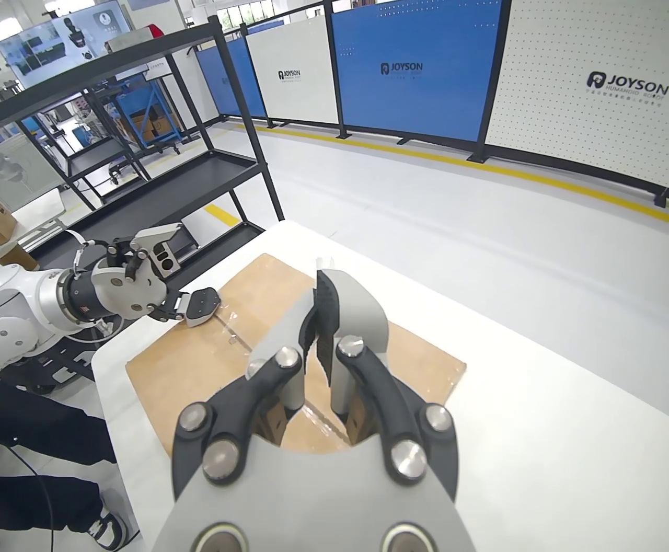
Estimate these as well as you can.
how far away is the spot at (281, 129) from the camera in this shot
I need it in feet. -> Approximately 10.0 feet.
how far away is the spot at (405, 38) from the camera in this shot
I need it in feet. -> Approximately 5.7 feet.
how far away is the spot at (345, 130) from the camera in this shot
I need it in feet. -> Approximately 8.3 feet.
